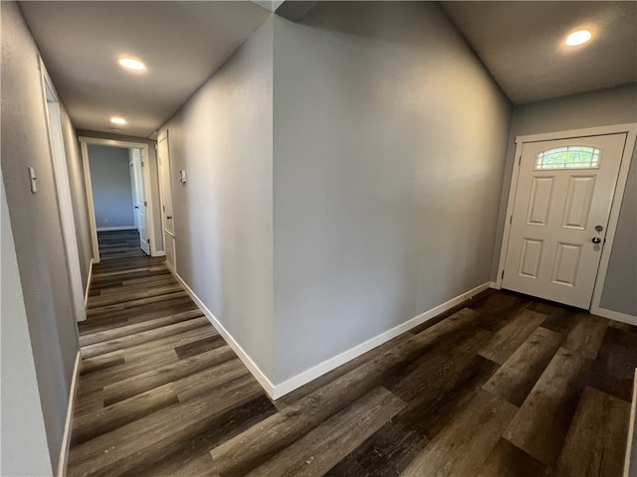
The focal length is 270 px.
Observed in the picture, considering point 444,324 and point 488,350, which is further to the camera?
point 444,324

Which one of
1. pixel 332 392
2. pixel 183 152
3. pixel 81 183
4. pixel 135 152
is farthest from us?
pixel 135 152

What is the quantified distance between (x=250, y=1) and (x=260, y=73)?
12.3 inches

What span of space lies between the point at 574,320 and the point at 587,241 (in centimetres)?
89

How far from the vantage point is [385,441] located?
148 centimetres

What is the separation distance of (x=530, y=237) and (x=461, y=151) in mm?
1690

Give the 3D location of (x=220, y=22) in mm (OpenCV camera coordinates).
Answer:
(-551, -1217, 1523)

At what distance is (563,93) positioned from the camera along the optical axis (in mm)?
3020

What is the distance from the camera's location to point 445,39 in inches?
91.7

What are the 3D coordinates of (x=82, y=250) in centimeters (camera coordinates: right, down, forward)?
(-293, 15, 336)

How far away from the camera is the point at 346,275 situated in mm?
1992

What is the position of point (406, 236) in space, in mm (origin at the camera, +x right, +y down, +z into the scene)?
(770, -22, 2369)

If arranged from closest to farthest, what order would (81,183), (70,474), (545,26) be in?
(70,474), (545,26), (81,183)

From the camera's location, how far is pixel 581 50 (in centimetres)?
241

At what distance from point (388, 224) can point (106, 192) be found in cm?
870

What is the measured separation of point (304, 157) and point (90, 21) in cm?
140

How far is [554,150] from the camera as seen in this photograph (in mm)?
3178

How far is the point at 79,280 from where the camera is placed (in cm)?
269

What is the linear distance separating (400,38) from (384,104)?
51 centimetres

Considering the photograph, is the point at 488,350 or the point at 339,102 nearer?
the point at 339,102

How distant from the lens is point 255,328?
1.92 meters

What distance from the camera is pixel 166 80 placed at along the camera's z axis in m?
2.33
